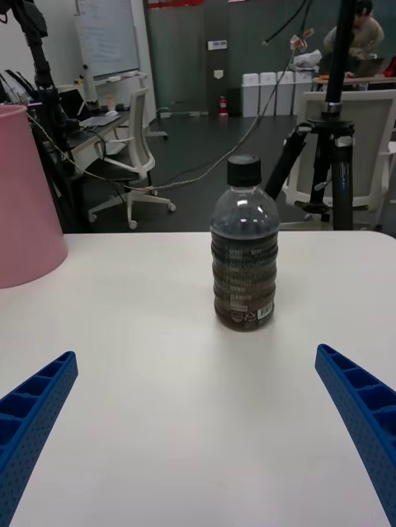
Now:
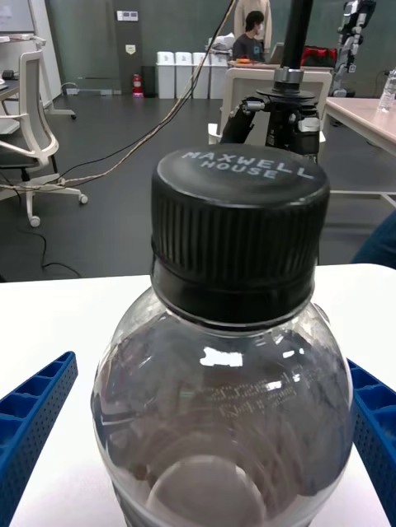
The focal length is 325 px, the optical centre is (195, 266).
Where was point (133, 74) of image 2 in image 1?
[219, 96]
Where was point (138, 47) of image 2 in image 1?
[225, 71]
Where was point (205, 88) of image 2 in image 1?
[288, 105]
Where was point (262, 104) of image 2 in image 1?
[310, 128]
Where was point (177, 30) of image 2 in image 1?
[263, 53]
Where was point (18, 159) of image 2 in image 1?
[124, 173]
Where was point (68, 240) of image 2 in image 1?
hidden
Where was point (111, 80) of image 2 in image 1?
[200, 103]
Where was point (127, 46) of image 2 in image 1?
[215, 71]
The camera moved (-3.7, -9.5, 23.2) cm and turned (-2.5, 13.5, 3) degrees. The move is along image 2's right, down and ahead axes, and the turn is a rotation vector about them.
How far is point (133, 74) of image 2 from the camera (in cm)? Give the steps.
Same point in image 1: (219, 96)
Lens distortion: small
With the camera's turn undone = (219, 96) rotated by (2.5, -13.5, -3) degrees = (132, 76)
Parallax in y = 76 - 74 = 2 px, too small to triangulate
Estimated depth ~ 545.2 cm
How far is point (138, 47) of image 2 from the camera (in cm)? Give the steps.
Same point in image 1: (225, 71)
Lens distortion: too large to triangulate
Estimated depth ~ 522.5 cm
